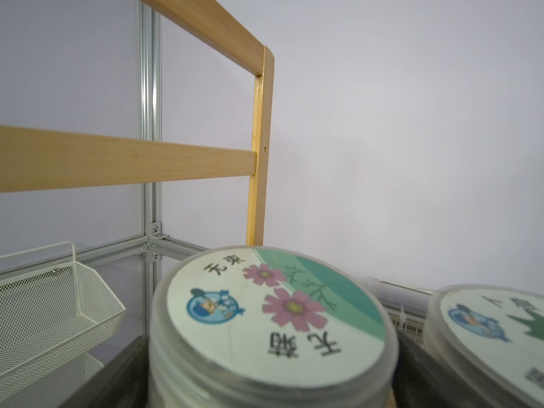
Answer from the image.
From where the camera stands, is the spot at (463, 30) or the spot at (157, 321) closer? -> The spot at (157, 321).
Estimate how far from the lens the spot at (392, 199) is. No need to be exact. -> 36 cm.
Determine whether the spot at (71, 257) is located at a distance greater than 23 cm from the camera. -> Yes.
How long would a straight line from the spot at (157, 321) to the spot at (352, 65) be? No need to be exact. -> 39 cm.
